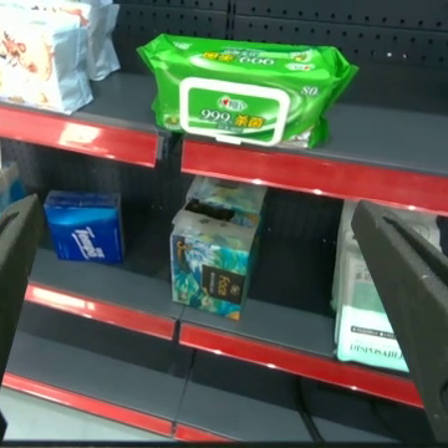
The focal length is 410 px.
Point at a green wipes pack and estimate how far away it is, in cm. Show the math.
Position in the image: (249, 92)
Edge pixels: (158, 86), (335, 99)
Span in the image = √((335 − 158)² + (99 − 86)²) = 177 px
Actual span ≈ 18.5 cm
Distance from the camera = focal length × actual span / span in the image = 410 × 18.5 / 177 = 42.9 cm
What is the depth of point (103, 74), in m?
0.60
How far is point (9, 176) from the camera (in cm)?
79.3
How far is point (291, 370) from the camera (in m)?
0.71
